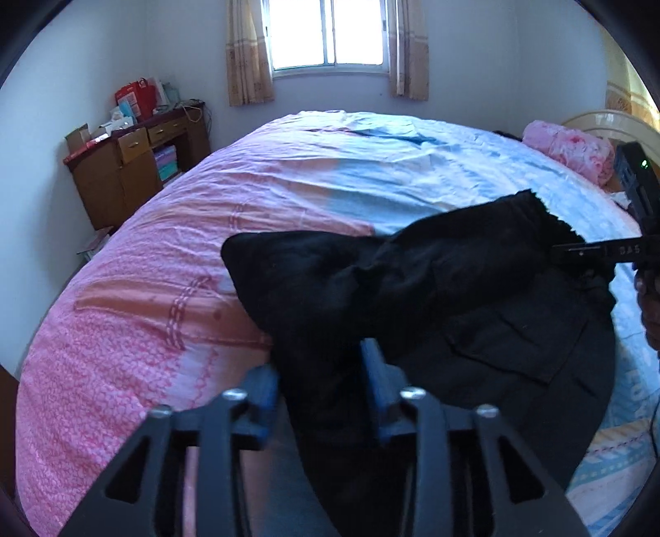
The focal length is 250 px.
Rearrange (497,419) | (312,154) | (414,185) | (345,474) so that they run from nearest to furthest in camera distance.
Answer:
(497,419), (345,474), (414,185), (312,154)

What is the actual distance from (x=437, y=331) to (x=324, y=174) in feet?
0.84

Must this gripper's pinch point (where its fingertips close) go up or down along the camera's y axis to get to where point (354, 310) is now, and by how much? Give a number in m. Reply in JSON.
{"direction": "up", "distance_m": 0.021}

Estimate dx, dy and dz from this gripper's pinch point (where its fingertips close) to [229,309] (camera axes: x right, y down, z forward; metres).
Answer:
(-0.060, -0.017, 0.025)

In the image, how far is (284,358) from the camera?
104 millimetres

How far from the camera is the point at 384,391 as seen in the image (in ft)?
0.26

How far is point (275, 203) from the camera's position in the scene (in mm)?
248

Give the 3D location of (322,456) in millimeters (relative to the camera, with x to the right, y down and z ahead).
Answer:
(0, 70, 84)

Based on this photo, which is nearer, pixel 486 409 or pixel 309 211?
pixel 486 409

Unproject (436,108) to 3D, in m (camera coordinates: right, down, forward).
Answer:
(0.958, -1.454, 1.583)

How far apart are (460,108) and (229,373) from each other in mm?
2418

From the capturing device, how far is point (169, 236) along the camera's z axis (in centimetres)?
20.5

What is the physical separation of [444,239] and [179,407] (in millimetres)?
195

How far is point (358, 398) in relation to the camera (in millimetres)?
96

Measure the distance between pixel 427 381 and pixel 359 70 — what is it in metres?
2.24

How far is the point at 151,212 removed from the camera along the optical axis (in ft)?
0.81

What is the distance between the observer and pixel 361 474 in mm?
77

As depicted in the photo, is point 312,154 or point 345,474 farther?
point 312,154

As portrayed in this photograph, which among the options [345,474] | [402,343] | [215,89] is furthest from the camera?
[215,89]

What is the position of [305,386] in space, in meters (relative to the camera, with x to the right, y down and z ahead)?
(-0.007, 0.043, 0.097)

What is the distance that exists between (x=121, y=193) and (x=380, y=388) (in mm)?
1649

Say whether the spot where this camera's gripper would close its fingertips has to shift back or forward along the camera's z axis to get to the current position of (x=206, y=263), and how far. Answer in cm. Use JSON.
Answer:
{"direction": "forward", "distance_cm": 5.1}

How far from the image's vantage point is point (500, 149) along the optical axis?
626 mm

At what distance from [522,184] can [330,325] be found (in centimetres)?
54.0

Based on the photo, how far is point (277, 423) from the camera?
0.357ft

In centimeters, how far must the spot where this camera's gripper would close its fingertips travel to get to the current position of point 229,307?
6.8

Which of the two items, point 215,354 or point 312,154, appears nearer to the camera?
point 215,354
